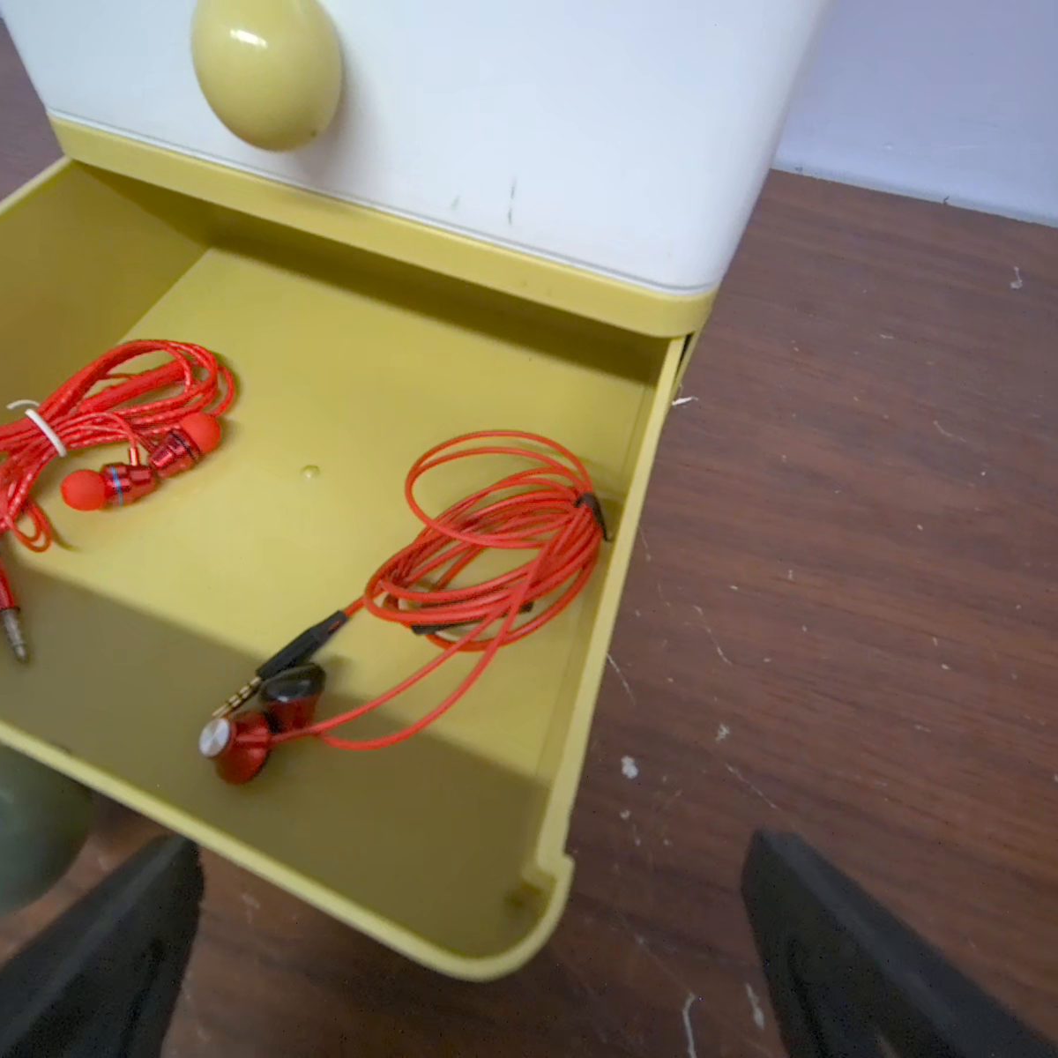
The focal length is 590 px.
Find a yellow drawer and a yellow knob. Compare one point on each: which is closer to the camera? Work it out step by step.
Yellow drawer: at (379, 358), depth ≈ 22.8 cm
Yellow knob: at (267, 49), depth ≈ 11.4 cm
Compare the depths: 11.4 < 22.8
Answer: yellow knob
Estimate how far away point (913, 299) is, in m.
0.280
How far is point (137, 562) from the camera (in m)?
0.177
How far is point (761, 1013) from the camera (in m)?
0.127
